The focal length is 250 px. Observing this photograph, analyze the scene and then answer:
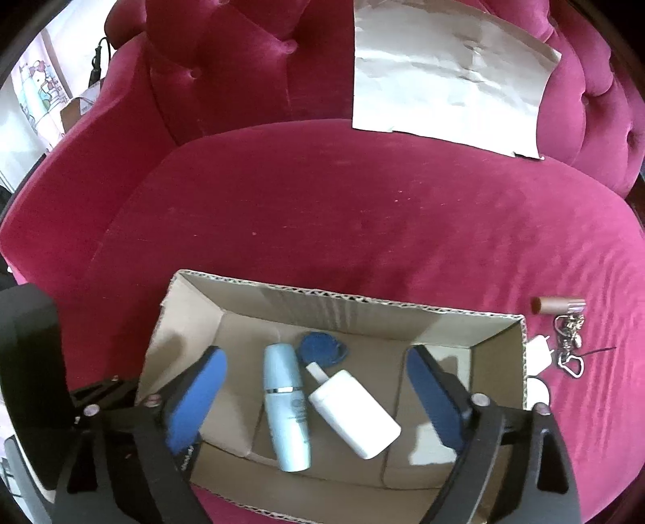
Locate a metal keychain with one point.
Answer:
(570, 346)

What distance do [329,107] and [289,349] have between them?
1.181 ft

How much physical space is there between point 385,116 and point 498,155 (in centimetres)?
17.0

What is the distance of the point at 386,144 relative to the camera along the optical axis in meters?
0.273

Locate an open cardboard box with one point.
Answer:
(346, 300)

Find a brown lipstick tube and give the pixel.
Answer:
(560,304)

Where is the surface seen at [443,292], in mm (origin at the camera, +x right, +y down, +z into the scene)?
(101, 11, 182)

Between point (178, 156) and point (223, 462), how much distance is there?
0.457m

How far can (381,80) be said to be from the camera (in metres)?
0.254

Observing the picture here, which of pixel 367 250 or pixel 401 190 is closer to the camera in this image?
pixel 367 250

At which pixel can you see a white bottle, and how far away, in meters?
(355, 413), 0.117 meters

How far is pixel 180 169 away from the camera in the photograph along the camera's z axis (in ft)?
1.082

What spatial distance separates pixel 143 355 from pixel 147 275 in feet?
0.310

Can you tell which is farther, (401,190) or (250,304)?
(401,190)

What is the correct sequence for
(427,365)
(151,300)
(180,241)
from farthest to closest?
(180,241) > (151,300) > (427,365)

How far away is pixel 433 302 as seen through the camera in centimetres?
18.0

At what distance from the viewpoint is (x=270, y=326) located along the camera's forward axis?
0.187 meters

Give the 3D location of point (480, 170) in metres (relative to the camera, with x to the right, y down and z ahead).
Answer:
(0.199, -0.134, 0.235)

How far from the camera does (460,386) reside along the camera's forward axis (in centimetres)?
7.2

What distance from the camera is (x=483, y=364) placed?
133 mm

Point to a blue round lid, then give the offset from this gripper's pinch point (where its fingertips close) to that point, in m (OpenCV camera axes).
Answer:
(320, 347), offset (0.000, 0.011, 0.042)

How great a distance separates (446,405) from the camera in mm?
68

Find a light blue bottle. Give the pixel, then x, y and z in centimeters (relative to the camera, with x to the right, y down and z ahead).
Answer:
(287, 407), at (-1.9, 7.9, 13.9)
